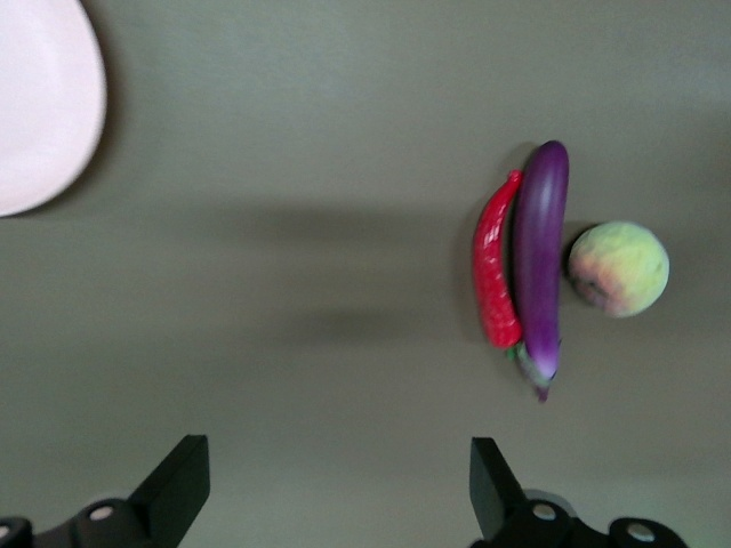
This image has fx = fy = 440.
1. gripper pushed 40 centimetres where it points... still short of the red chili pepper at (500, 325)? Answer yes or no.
no
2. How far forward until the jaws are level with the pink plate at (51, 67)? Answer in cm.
15 centimetres
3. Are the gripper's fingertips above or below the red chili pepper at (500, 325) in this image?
below
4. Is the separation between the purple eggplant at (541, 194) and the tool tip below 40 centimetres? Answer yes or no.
yes
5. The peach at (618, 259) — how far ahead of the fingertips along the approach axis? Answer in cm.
20 centimetres
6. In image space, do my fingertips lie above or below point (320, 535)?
above
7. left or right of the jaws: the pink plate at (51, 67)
left
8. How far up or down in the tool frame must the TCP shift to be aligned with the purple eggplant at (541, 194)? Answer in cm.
up 11 centimetres
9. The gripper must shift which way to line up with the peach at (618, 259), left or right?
right
